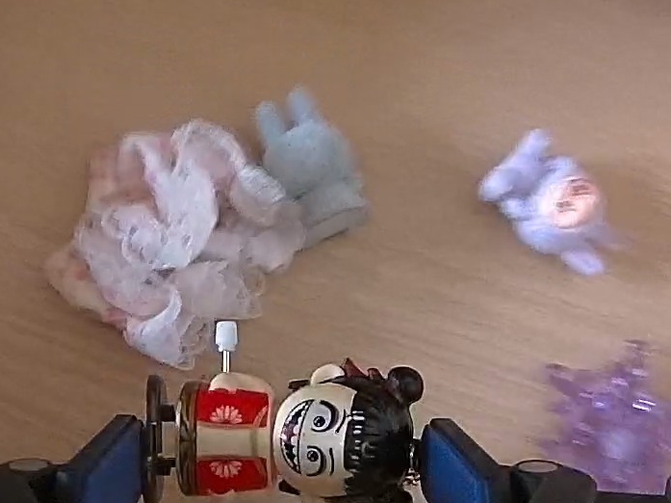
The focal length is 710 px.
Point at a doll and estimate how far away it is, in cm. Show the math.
Pixel: (343, 436)
Edges: (271, 433), (416, 446)
Span in the image = √((416 - 271)² + (446 - 433)²) = 146 px
Actual span ≈ 2.6 cm
Distance = focal length · actual span / span in the image = 710 · 2.6 / 146 = 12.6 cm
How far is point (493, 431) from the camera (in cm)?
22.1
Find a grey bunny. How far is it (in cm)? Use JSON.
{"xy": [310, 157], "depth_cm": 22.7}
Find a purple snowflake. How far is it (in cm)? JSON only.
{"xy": [620, 431], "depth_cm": 21.7}
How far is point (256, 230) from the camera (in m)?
0.226
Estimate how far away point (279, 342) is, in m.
0.231
